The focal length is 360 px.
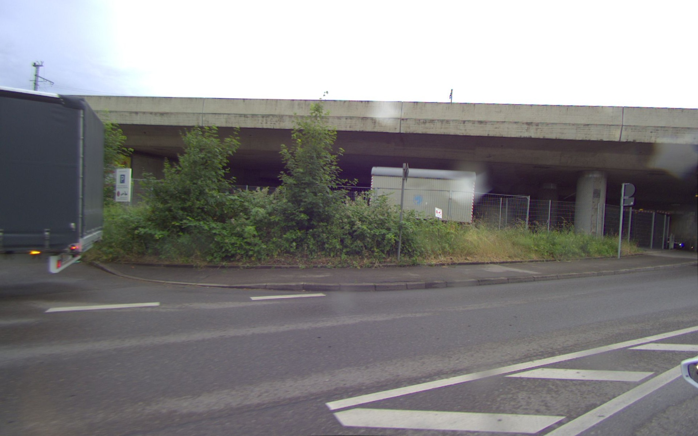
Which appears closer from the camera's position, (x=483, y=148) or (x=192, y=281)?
(x=192, y=281)

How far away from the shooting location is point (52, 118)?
19.0 feet

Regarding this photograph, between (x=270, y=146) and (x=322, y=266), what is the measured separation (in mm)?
16876

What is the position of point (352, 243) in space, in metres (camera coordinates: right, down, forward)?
(0.02, 0.62, 10.28)

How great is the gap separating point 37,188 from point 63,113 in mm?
1217

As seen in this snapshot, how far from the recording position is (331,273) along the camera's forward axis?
851cm

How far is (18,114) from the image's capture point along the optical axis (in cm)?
557

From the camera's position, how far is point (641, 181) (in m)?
26.1

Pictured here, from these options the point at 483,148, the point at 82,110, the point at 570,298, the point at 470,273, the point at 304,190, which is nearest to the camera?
the point at 82,110

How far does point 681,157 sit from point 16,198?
28.5 metres

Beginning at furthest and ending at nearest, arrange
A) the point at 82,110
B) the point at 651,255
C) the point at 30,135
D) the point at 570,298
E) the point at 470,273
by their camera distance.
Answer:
1. the point at 651,255
2. the point at 470,273
3. the point at 570,298
4. the point at 82,110
5. the point at 30,135

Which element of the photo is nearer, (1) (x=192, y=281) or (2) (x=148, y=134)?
(1) (x=192, y=281)

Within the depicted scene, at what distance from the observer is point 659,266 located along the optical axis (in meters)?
13.0

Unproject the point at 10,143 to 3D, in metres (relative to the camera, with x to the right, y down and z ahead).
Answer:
(-5.27, -1.14, 5.53)

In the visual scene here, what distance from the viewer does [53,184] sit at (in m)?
5.82

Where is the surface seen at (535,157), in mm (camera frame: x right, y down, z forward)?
(11243, -3705, 21852)

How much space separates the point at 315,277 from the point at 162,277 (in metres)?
3.33

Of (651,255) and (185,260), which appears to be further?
(651,255)

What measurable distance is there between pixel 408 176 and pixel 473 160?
25.9ft

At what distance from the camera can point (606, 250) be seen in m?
16.0

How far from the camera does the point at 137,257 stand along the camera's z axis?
9.51 m

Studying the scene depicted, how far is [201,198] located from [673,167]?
25146 millimetres

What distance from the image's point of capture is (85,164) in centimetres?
673
